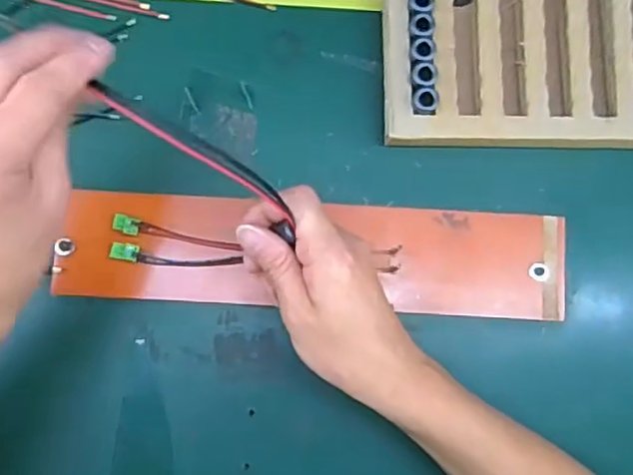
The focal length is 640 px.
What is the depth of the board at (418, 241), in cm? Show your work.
Edges: (56, 241), (566, 268)
Actual size ≈ 35.0 cm
Apparent size = √((566 − 56)² + (268 − 241)²) = 511 px
Depth = focal length × actual size / apparent size = 640 × 35.0 / 511 = 43.8 cm
